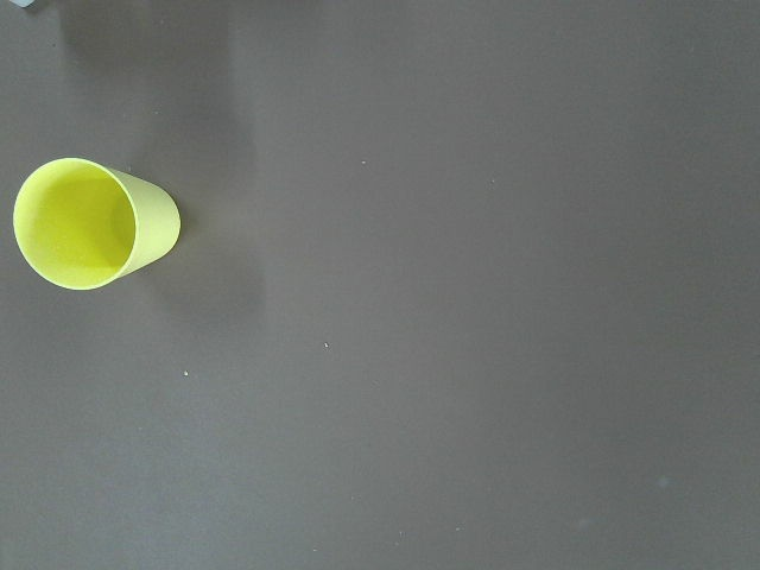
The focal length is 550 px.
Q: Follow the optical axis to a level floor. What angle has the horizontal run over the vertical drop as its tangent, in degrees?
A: 9
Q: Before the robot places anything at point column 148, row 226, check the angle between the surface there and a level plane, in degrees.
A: 83
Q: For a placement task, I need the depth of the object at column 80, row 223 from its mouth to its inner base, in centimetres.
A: 7.8
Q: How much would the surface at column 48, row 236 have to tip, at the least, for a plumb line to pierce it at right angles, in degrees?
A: 79
